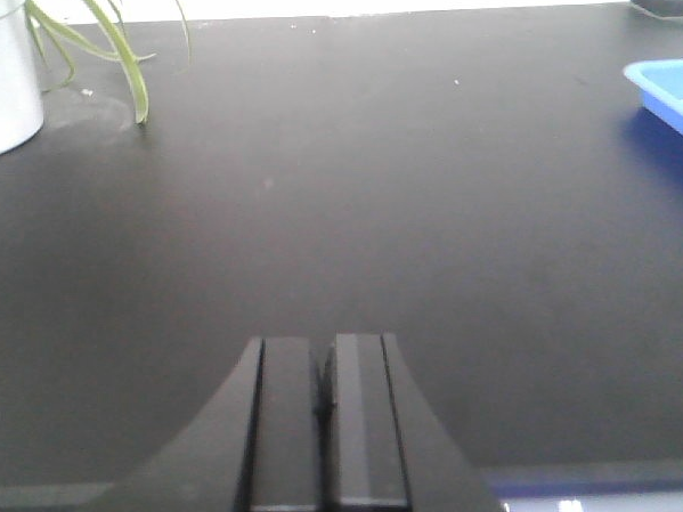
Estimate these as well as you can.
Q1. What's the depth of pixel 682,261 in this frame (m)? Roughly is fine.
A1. about 0.36 m

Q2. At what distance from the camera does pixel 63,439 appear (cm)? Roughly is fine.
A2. about 27 cm

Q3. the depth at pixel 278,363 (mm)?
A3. about 108 mm

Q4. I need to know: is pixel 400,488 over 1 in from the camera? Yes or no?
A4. yes

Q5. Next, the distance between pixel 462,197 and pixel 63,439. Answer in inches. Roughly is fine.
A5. about 12 in

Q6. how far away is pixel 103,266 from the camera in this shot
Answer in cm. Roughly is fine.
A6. about 36 cm

